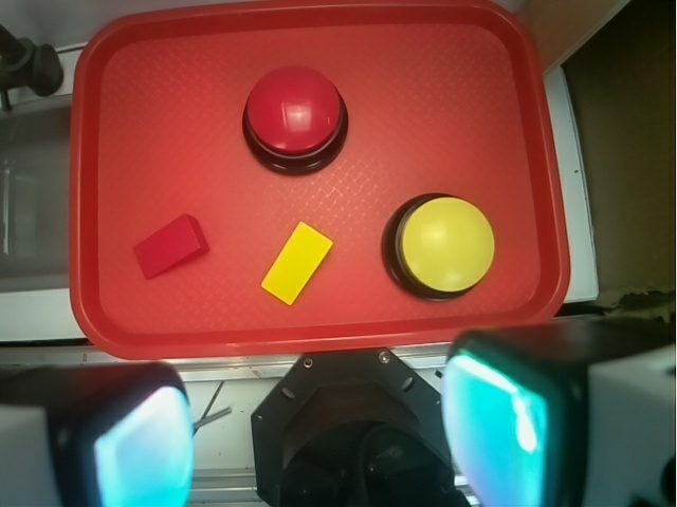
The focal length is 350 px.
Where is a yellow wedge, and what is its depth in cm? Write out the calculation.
Position in the image: (297, 261)
Edge pixels: (274, 296), (318, 231)
Apparent span = sqrt((318 - 274)^2 + (296 - 231)^2) = 78 px
Actual span ≈ 6.4 cm
Distance from the camera = focal length * actual span / apparent span = 350 * 6.4 / 78 = 28.7 cm
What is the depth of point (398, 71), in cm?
29.7
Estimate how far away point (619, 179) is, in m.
0.28
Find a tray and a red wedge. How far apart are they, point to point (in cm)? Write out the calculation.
Tray: pixel (115, 126), depth ≈ 29.0 cm
Red wedge: pixel (170, 245), depth ≈ 27.1 cm
Offset in the image plane ≈ 12.0 cm
Depth offset = 29.0 - 27.1 = 1.9 cm
Distance = sqrt(offset in the image plane^2 + depth offset^2) = sqrt(12.0^2 + 1.9^2) = 12.1 cm
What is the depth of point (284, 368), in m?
0.27
